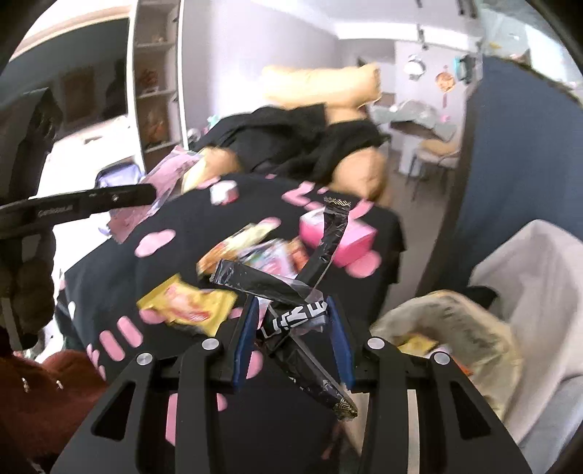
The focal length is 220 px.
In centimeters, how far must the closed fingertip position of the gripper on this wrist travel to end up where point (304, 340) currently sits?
14.2

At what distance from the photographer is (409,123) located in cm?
194.5

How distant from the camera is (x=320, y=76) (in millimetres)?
903

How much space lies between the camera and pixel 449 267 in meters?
0.412

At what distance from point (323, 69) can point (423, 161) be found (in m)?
1.331

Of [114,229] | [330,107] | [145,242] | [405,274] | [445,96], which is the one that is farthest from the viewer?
[445,96]

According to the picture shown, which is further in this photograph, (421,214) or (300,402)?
(421,214)

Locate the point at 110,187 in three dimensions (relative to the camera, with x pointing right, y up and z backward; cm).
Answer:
(-13.9, 4.4, -12.7)

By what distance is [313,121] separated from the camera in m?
0.889

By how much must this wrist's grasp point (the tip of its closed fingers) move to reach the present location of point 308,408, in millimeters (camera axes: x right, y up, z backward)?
(15, -126, -52)

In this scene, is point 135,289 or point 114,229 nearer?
point 114,229

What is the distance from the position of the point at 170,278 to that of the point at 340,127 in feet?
1.876

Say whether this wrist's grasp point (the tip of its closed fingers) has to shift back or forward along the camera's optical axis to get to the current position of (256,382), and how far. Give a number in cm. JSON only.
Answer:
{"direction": "forward", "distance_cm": 7.4}

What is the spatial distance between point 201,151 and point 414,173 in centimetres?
239.9

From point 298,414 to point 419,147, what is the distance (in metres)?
2.364

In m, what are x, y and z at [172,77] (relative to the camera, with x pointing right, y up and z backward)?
(-1.038, 1.462, -1.353)

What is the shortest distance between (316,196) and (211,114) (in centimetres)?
216.4

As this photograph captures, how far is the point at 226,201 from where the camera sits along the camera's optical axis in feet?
1.712

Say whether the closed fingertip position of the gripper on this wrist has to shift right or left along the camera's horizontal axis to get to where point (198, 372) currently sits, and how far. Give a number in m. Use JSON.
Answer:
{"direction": "left", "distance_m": 0.031}

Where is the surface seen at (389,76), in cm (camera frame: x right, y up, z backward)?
(227.9, 393.9, -380.3)

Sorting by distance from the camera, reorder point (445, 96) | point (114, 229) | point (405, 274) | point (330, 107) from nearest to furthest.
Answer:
point (114, 229)
point (330, 107)
point (405, 274)
point (445, 96)

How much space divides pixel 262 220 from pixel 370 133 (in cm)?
43.1

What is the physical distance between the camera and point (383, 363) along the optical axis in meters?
0.063

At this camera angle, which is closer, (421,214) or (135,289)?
(135,289)

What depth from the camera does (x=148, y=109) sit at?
1.384 m

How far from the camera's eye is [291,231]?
433 millimetres

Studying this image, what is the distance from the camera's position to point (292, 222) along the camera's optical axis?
1.515ft
